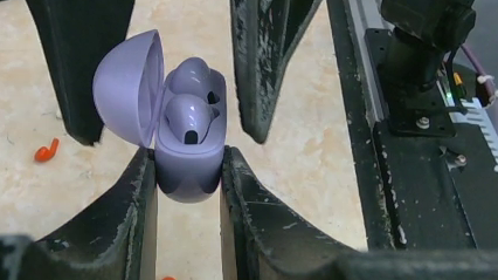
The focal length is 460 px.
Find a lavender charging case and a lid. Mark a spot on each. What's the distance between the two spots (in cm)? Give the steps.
Lavender charging case: pixel (180, 110), depth ≈ 12.6 cm
Lid: pixel (129, 76), depth ≈ 12.3 cm
Difference in the image plane ≈ 1.7 cm
Depth difference = 12.6 - 12.3 = 0.3 cm
Total distance = √(difference in the image plane² + depth difference²) = √(1.7² + 0.3²) = 1.7 cm
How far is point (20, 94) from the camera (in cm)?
53.7
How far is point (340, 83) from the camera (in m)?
0.577
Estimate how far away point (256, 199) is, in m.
0.103
